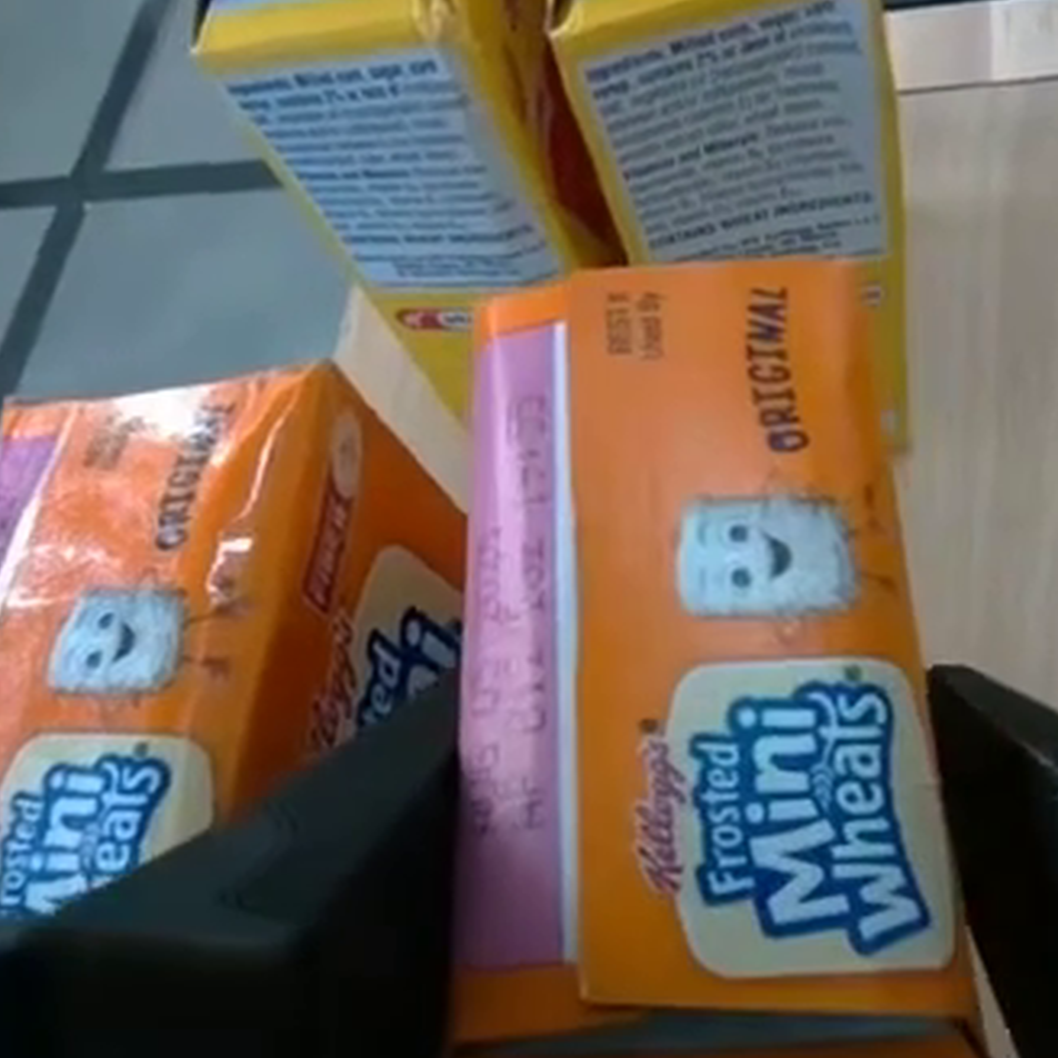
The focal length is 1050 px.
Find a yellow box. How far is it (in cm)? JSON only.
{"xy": [720, 43], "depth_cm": 12.7}
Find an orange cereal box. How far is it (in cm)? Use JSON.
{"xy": [195, 608], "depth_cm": 9.9}
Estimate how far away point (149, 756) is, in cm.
9.3
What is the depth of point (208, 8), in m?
0.139
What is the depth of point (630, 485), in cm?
8.2
